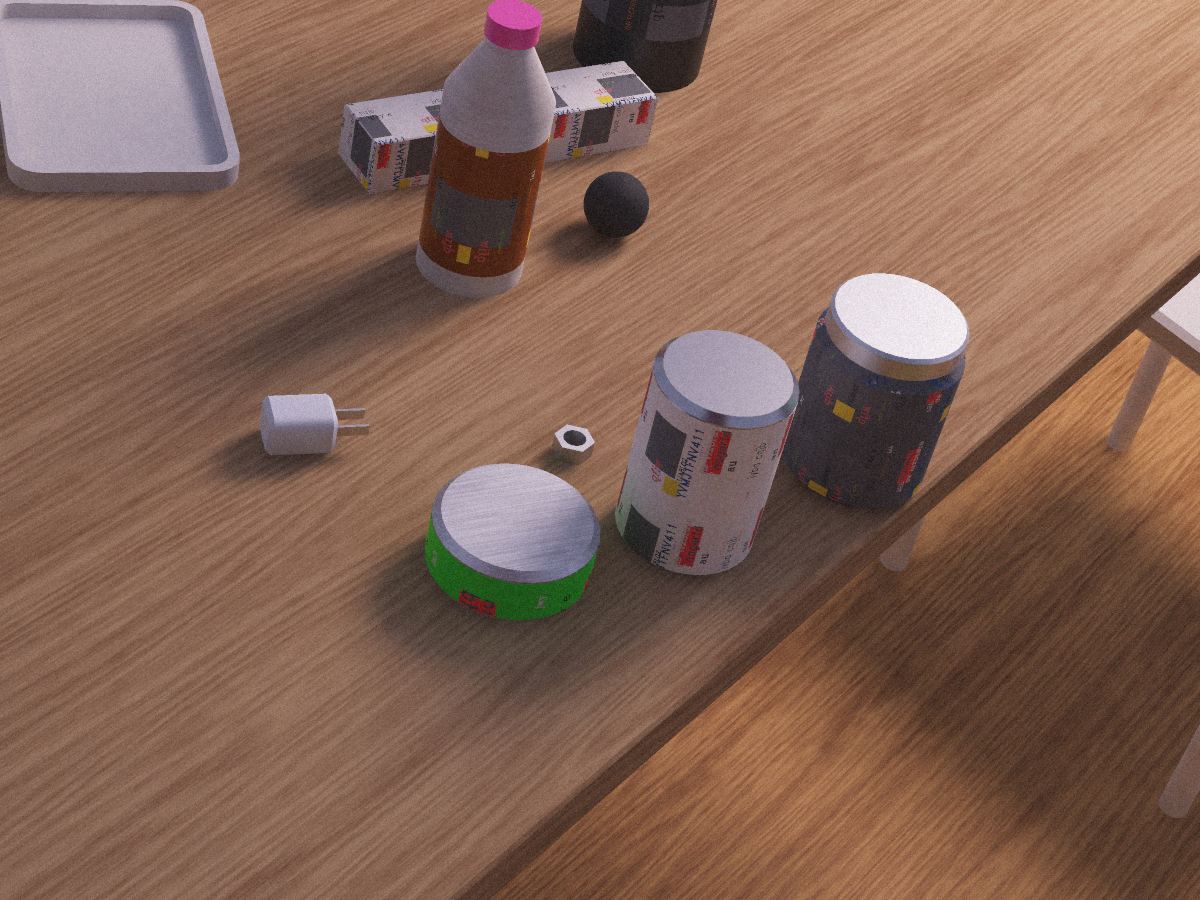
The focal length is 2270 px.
What depth would a depth sensor at the camera report for the tray near (112, 98)?
Answer:
1.39 metres.
Estimate depth: the point at (691, 260).
Answer:
1.38 metres.
Give the depth of the bottle near (488, 159) relative to the camera.
Answer:
1.25 metres.
Tell me the distance from the camera to the jar near (876, 390).
Answer:
1.17 metres.
